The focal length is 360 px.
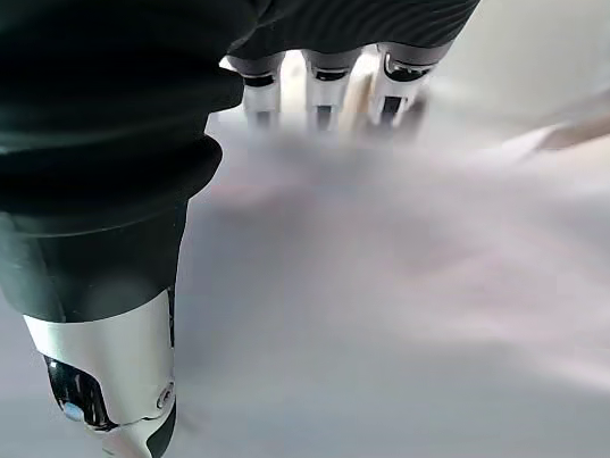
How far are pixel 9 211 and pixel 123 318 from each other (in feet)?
0.110

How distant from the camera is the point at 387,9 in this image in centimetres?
7.7

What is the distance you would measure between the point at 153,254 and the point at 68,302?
0.018m

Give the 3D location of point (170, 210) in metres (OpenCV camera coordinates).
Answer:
(-0.025, -0.004, 0.066)

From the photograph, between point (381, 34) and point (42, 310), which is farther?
point (381, 34)

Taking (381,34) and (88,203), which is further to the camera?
(381,34)

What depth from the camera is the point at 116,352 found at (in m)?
0.074

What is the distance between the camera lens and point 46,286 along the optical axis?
0.198 ft

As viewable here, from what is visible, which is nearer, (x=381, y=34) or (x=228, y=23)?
(x=228, y=23)

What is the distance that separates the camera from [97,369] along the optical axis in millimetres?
73

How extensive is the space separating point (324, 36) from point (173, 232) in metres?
0.055

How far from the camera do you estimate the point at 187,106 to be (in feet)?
0.165

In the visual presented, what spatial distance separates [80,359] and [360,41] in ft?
0.314

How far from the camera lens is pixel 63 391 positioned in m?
0.077

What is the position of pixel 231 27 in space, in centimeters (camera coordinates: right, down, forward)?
(-1.0, -2.7, 4.9)

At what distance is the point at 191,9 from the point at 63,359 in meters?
0.072

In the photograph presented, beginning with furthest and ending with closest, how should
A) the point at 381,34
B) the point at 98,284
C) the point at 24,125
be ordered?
the point at 381,34, the point at 98,284, the point at 24,125

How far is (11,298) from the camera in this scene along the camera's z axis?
0.063m

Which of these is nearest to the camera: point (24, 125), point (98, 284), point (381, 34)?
point (24, 125)

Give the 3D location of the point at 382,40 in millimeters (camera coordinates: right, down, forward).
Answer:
(18, -44, 90)

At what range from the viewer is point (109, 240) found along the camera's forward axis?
0.059 meters

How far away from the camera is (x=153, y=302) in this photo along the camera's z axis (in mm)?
75
